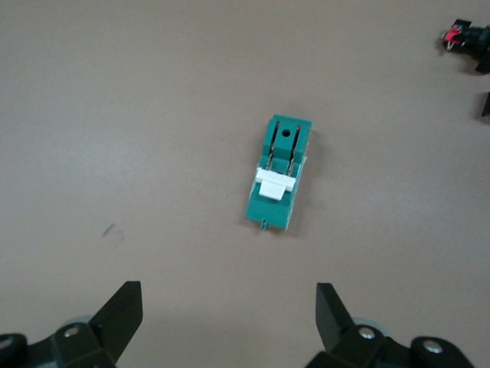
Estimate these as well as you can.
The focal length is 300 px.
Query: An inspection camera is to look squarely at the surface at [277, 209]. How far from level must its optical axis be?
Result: about 88°
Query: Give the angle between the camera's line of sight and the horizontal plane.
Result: about 74°
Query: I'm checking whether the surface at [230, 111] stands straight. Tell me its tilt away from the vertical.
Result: about 90°
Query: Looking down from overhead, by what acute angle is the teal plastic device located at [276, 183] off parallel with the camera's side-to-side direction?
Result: about 73°
